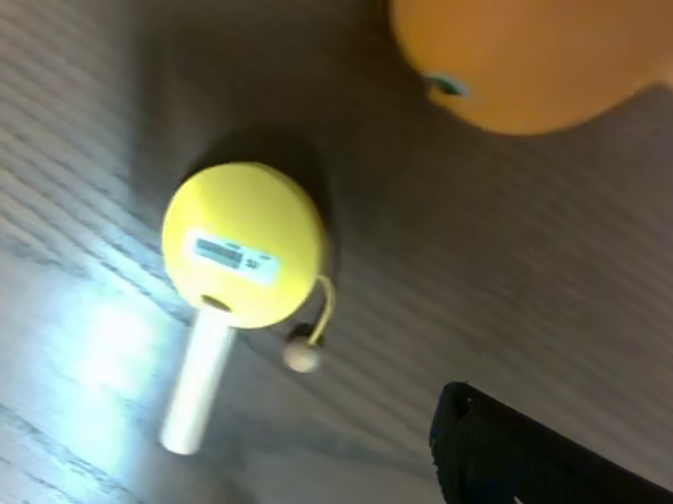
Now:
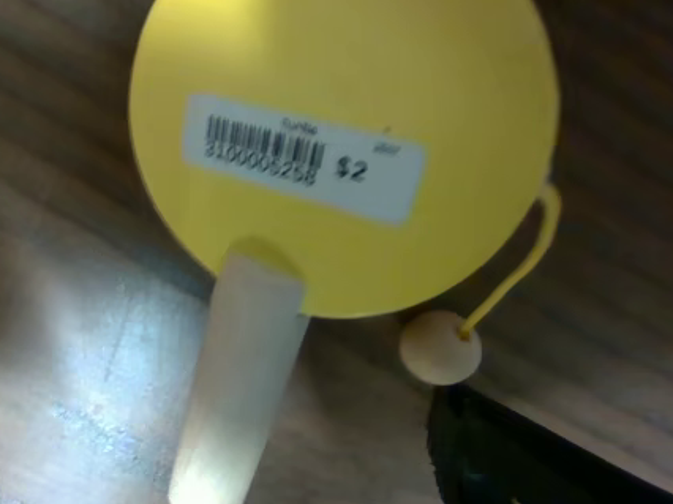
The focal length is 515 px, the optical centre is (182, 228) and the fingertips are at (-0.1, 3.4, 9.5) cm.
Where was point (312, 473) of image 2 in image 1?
[239, 432]
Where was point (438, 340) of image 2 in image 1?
[299, 349]
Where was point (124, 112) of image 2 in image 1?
[160, 233]
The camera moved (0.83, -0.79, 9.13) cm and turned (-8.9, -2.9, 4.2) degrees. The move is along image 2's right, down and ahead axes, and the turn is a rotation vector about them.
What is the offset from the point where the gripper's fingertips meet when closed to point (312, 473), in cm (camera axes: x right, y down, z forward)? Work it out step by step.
Same point in image 1: (239, 432)
Lens distortion: small
Corrected for the turn = (239, 432) rotated by (8.9, 2.9, -4.2) degrees = (274, 340)
Disparity in y = 340 - 473 = -133 px
Pixels from centre = 340 - 228 = 112 px
Depth = (focal length × move down - pixels from centre × move ahead) / disparity = (515 × (-0.79) - 112 × 9.13) / (-133) = (-406.85 - 1022.56) / (-133) = -1429.41 / (-133) = 10.7 cm
Right of the camera = (x - centre x) × depth / focal length = (312 - 182) × 10.7 / 515 = 2.7 cm
Down from the camera = (y - centre y) × depth / focal length = (473 - 228) × 10.7 / 515 = 5.1 cm
Offset = (right, down, depth) - fingertips = (2.7, 5.1, 10.7) - (-0.1, 3.4, 9.5) = (2.8, 1.7, 1.2) cm
Between the fingers? no
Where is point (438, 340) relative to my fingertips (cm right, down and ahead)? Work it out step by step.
Same point in image 1: (299, 349)
Lens distortion: small
Corrected for the turn = (299, 349) rotated by (8.9, 2.9, -4.2) degrees = (329, 258)
Disparity in x = 329 - 438 = -109 px
Pixels from centre = 329 - 182 = 147 px
Depth = (focal length × move right - pixels from centre × move ahead) / disparity = (515 × 0.83 - 147 × 9.13) / (-109) = (427.45 - 1342.11) / (-109) = -914.66 / (-109) = 8.4 cm
Right of the camera = (x - centre x) × depth / focal length = (438 - 182) × 8.4 / 515 = 4.2 cm
Down from the camera = (y - centre y) × depth / focal length = (340 - 228) × 8.4 / 515 = 1.8 cm
Offset = (right, down, depth) - fingertips = (4.2, 1.8, 8.4) - (-0.1, 3.4, 9.5) = (4.3, -1.6, -1.1) cm
Between the fingers? no
